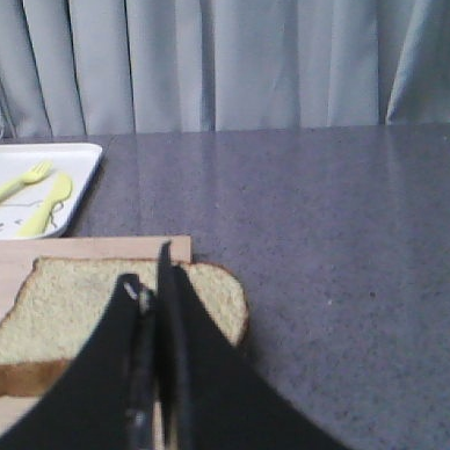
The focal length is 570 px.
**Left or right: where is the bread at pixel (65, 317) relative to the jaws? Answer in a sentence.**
To reach the bread at pixel (65, 317), the hand has to go left.

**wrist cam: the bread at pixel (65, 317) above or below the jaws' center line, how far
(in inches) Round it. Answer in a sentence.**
In the wrist view, the vertical jog that puts the tool tip in line with the bread at pixel (65, 317) is 5 inches down.

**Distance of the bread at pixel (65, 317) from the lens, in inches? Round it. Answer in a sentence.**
From where the picture was taken, the bread at pixel (65, 317) is about 13 inches away.

